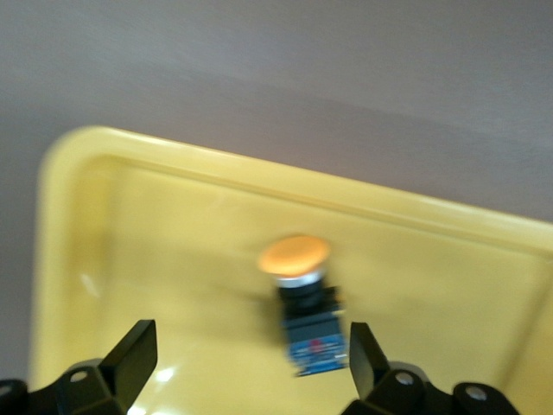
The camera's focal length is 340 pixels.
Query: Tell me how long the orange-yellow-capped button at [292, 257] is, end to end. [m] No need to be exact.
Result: Around 0.05 m
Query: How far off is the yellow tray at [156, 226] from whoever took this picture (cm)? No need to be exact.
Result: Around 21 cm
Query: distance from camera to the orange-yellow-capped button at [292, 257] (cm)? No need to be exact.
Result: Around 20 cm
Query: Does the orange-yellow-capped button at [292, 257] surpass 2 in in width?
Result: No
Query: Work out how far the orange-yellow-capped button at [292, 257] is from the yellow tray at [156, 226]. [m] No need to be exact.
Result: Around 0.09 m
